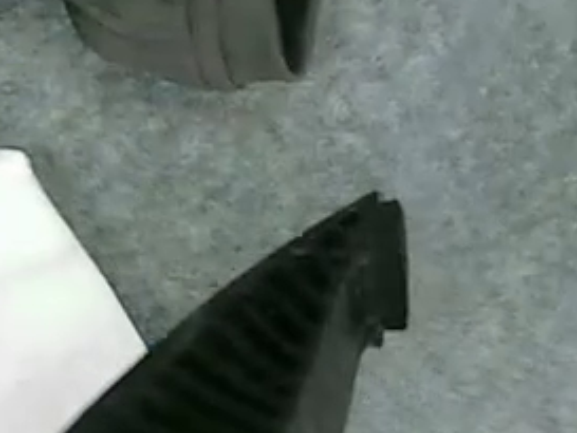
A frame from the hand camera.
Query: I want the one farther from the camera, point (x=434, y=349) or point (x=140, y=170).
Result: point (x=434, y=349)
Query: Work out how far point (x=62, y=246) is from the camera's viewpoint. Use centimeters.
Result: 28.9 centimetres
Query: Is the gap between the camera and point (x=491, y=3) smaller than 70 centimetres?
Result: yes
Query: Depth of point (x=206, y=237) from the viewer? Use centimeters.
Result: 30.9 centimetres
